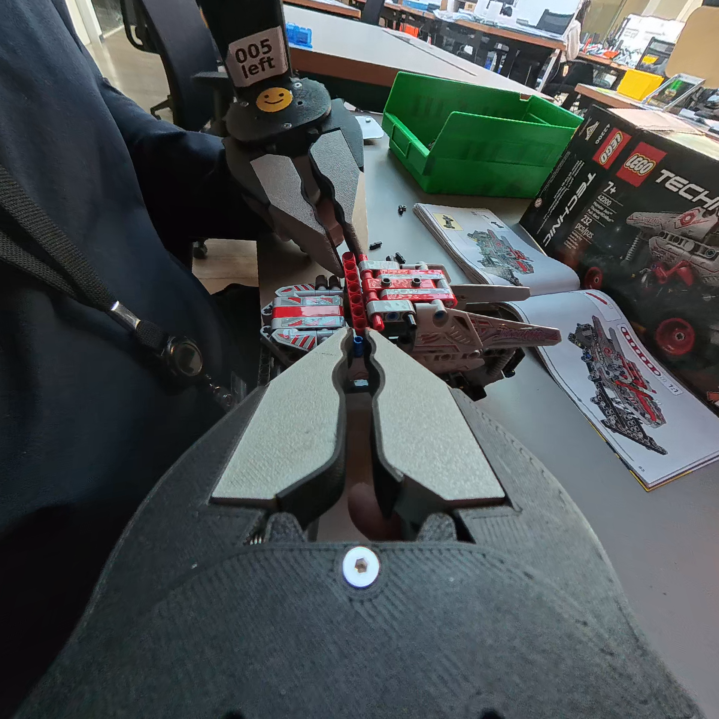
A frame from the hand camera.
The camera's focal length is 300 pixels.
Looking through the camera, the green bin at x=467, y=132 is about 39.7 centimeters away.
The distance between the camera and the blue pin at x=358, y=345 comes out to 13.5 centimeters.
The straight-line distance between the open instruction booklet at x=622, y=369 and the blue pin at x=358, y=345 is 28.1 centimeters.
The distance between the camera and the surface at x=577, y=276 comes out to 34.7 centimeters.
